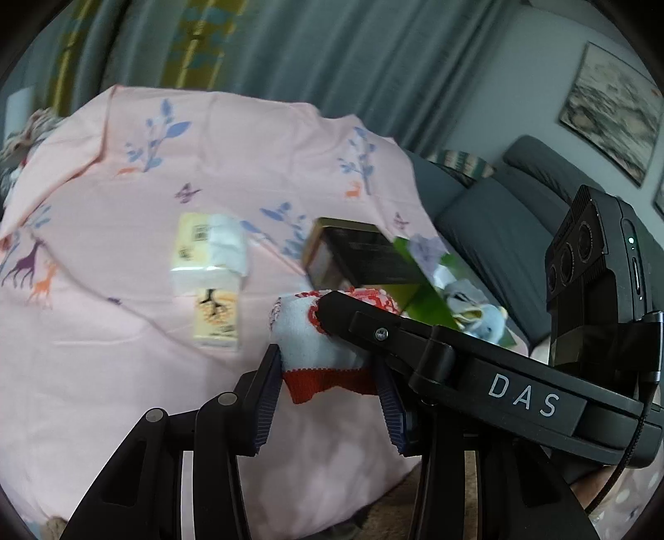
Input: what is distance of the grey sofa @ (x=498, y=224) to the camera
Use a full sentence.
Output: From the lens, the grey sofa @ (x=498, y=224) is about 78.7 centimeters away.
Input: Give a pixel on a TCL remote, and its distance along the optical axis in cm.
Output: I can't answer that: there isn't a TCL remote in the photo.
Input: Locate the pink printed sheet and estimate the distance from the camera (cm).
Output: (x=125, y=353), 19.9 centimeters
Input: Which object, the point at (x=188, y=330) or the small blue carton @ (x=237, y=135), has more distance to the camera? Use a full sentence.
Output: There isn't a small blue carton in this view.
